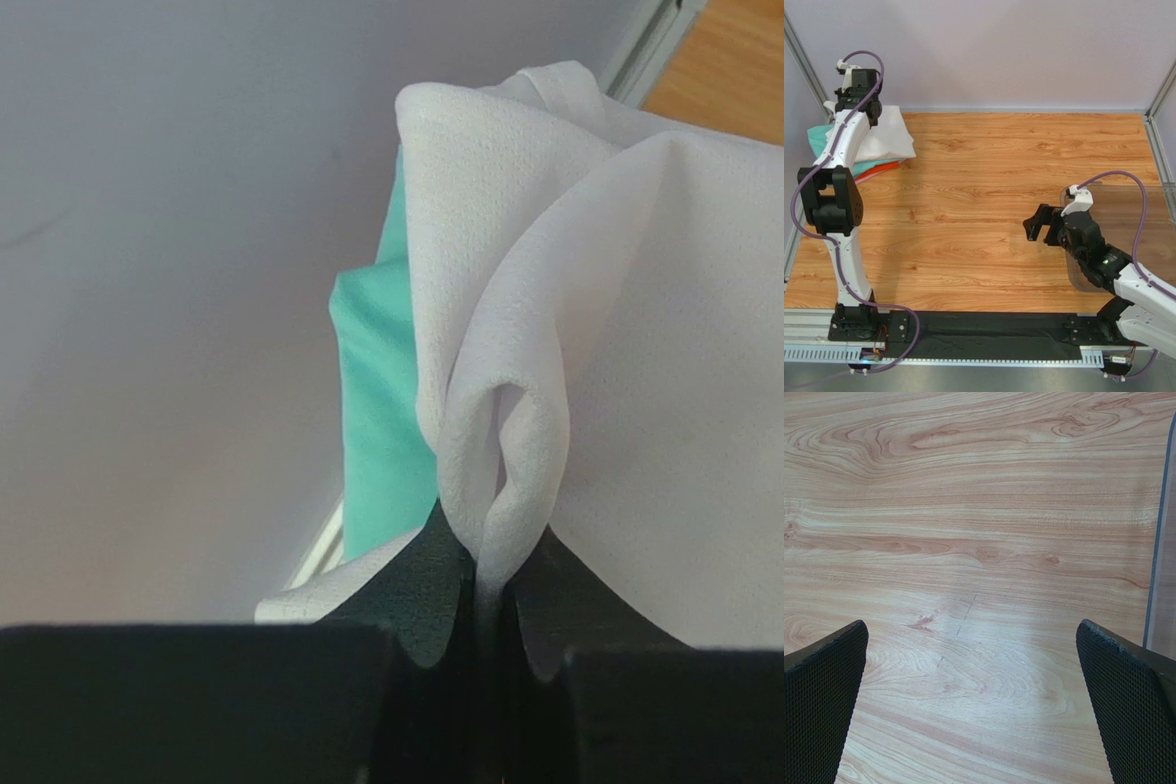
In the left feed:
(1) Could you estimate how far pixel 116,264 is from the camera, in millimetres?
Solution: 274 mm
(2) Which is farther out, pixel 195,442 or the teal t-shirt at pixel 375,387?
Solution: Pixel 195,442
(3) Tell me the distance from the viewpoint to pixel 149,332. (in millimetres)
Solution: 298 mm
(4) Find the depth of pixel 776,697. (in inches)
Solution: 1.2 in
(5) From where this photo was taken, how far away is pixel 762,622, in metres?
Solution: 0.150 m
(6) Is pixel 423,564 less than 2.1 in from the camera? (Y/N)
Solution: N
